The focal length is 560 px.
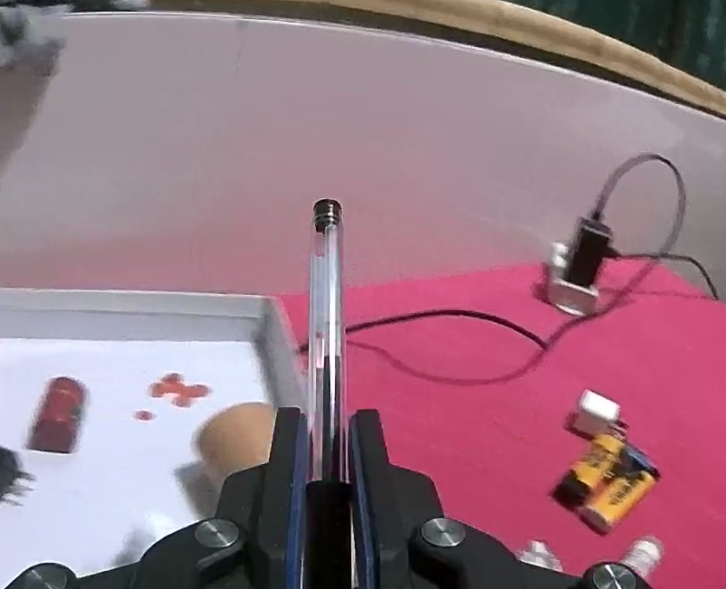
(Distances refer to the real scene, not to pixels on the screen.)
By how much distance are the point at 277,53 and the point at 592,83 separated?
39.7 centimetres

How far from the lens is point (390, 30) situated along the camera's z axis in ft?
1.623

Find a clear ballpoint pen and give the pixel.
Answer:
[328, 318]

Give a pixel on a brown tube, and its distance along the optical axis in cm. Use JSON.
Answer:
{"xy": [240, 432], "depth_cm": 28.0}

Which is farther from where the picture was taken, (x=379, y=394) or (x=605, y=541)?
(x=379, y=394)

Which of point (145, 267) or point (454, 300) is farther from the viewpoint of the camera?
point (454, 300)

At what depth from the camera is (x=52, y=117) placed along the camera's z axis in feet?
1.150

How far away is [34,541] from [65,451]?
0.220 feet

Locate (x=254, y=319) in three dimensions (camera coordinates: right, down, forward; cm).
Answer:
(-8.4, 2.0, 43.0)

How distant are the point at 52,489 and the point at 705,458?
0.485 meters

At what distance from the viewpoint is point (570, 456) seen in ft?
1.256

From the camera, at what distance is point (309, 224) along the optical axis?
1.657 feet

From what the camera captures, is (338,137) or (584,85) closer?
(338,137)

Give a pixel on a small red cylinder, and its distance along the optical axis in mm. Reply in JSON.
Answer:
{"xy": [59, 415], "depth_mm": 284}

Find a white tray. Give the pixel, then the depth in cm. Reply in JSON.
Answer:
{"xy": [113, 300], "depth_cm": 39.1}

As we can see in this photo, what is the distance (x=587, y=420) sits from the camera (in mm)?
398

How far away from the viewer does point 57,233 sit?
1.289ft

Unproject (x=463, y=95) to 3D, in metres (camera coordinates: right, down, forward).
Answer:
(0.100, -0.195, 0.520)

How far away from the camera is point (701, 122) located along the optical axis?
764 millimetres

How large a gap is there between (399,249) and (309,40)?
233mm

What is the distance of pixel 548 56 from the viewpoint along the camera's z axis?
610mm
